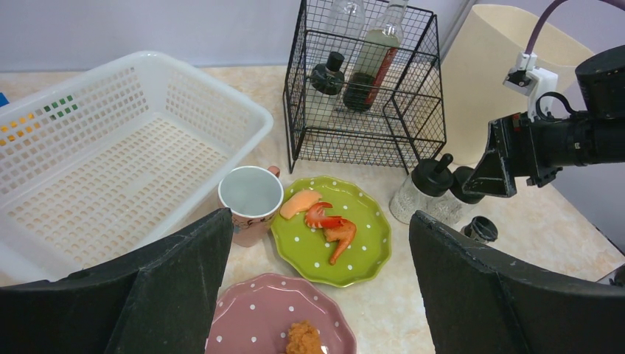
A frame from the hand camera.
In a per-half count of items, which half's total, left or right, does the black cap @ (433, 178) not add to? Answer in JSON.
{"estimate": "left"}

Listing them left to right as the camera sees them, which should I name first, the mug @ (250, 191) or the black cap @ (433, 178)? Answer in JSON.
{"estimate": "the mug"}

